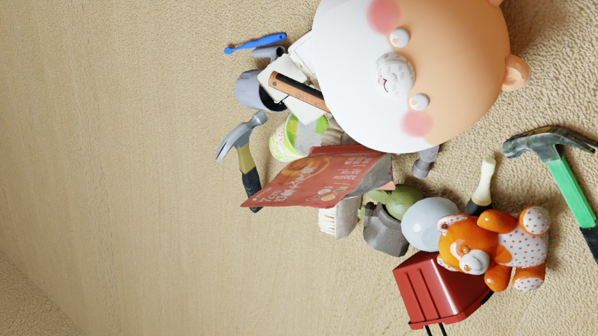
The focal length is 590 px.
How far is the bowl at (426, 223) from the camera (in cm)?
100.5
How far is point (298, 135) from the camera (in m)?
1.094
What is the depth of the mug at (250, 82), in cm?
112.7
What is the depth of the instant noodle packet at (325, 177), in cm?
92.4
